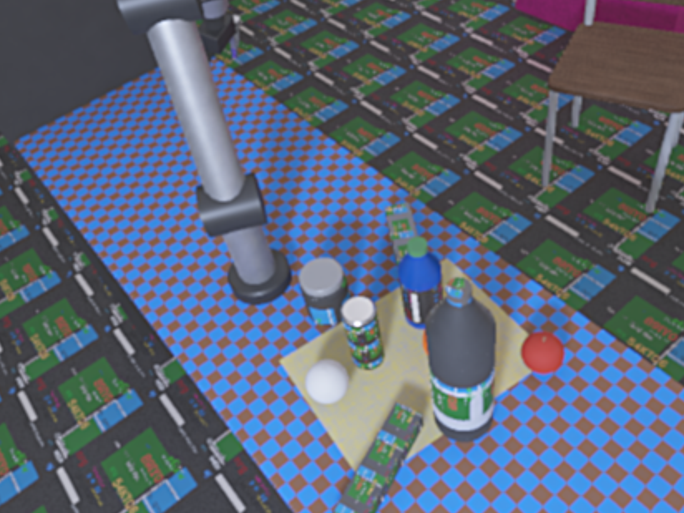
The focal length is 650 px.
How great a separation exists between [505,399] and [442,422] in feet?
0.39

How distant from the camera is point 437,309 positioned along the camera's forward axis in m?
0.79

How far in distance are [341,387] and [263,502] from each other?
1.00 metres

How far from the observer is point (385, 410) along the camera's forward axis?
1.00m

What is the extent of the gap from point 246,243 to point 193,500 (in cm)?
109.4

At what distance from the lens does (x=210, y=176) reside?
3.275 ft

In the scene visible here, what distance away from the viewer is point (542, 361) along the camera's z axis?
0.96 metres

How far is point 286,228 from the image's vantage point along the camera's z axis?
129.5 cm

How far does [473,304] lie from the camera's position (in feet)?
2.50

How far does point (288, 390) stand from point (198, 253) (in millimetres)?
377

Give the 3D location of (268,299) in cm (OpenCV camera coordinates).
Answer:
(-13.1, 7.7, 116.5)

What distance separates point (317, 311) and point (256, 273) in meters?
0.14

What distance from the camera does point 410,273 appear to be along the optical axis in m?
0.99

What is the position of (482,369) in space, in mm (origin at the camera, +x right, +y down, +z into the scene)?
(174, 140, 808)

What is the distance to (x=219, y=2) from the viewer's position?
50.31 inches

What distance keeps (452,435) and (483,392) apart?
123 mm

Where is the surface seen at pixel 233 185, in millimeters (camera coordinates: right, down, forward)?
(-168, -110, 1013)

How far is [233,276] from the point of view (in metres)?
1.19
